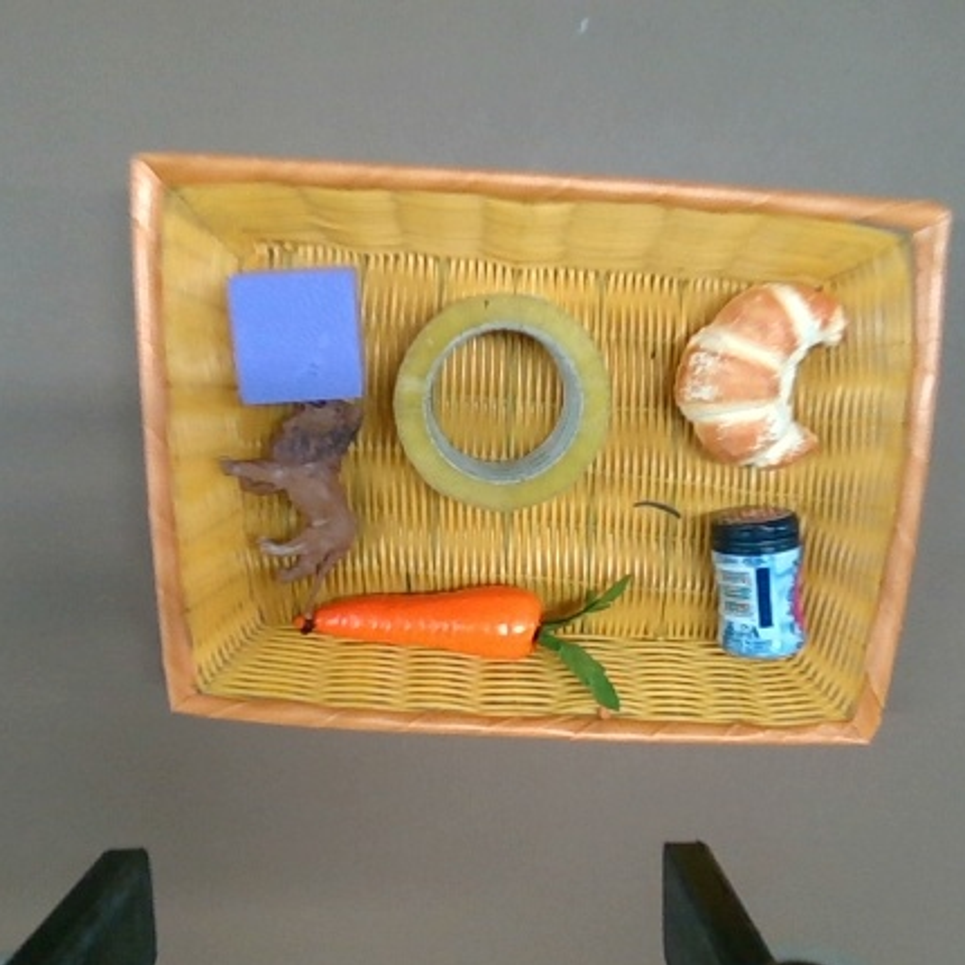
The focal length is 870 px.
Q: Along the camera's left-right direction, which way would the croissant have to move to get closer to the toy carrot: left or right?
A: Left.
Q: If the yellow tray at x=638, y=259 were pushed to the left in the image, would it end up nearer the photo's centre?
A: Yes.
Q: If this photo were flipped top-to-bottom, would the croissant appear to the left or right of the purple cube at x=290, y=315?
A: Right.
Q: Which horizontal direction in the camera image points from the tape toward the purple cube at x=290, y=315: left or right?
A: Left.
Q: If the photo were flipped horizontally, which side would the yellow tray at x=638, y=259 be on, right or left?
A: Left.
